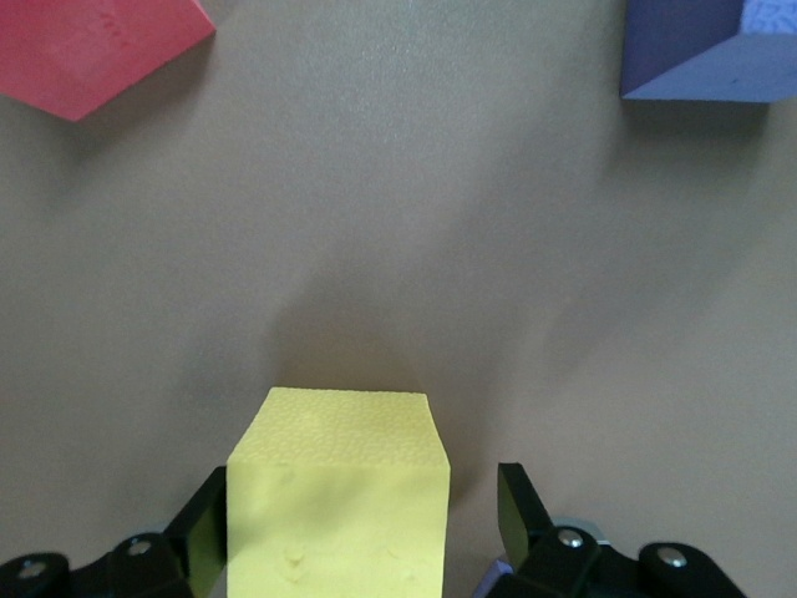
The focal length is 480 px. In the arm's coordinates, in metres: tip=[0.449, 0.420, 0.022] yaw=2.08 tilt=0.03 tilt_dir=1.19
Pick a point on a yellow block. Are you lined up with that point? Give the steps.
Yellow block: at (336, 500)
Spot straight below the gripper: (369, 476)
Error right in the image ≈ -0.007 m
Error up in the image ≈ 0.012 m (measured in the arm's xy plane; from this camera angle, the point appears below the landing spot)
Image right, in the arm's axes = (cos(yaw), sin(yaw)) = (cos(2.08), sin(2.08)) = (-0.487, 0.873)
Image up, in the arm's axes = (-sin(yaw), cos(yaw)) = (-0.873, -0.487)
Move = error right × image right + error up × image up = -0.007 × (-0.487, 0.873) + 0.012 × (-0.873, -0.487) = (-0.007, -0.012) m
Goal = tip + move = (0.449, 0.420) + (-0.007, -0.012) = (0.442, 0.408) m
Length of the move = √((-0.007)² + (-0.012)²) = 0.014 m
Lined up (within 0.02 m)? 0.014 < 0.02, so yes
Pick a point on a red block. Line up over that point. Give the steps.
Red block: at (87, 51)
Spot straight below the gripper: (369, 476)
Error right in the image ≈ -0.078 m
Error up in the image ≈ 0.134 m
Image right, in the arm's axes = (cos(yaw), sin(yaw)) = (cos(2.08), sin(2.08)) = (-0.487, 0.873)
Image up, in the arm's axes = (-sin(yaw), cos(yaw)) = (-0.873, -0.487)
Move = error right × image right + error up × image up = -0.078 × (-0.487, 0.873) + 0.134 × (-0.873, -0.487) = (-0.079, -0.133) m
Goal = tip + move = (0.449, 0.420) + (-0.079, -0.133) = (0.370, 0.287) m
Length of the move = √((-0.079)² + (-0.133)²) = 0.155 m
Lined up before the move (within 0.02 m)? 0.155 ≥ 0.02, so no
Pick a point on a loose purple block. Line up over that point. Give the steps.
Loose purple block: at (704, 51)
Spot straight below the gripper: (369, 476)
Error right in the image ≈ 0.096 m
Error up in the image ≈ 0.131 m
Image right, in the arm's axes = (cos(yaw), sin(yaw)) = (cos(2.08), sin(2.08)) = (-0.487, 0.873)
Image up, in the arm's axes = (-sin(yaw), cos(yaw)) = (-0.873, -0.487)
Move = error right × image right + error up × image up = 0.096 × (-0.487, 0.873) + 0.131 × (-0.873, -0.487) = (-0.161, 0.020) m
Goal = tip + move = (0.449, 0.420) + (-0.161, 0.020) = (0.288, 0.440) m
Length of the move = √((-0.161)² + 0.020²) = 0.162 m
Lined up before the move (within 0.02 m)? 0.162 ≥ 0.02, so no
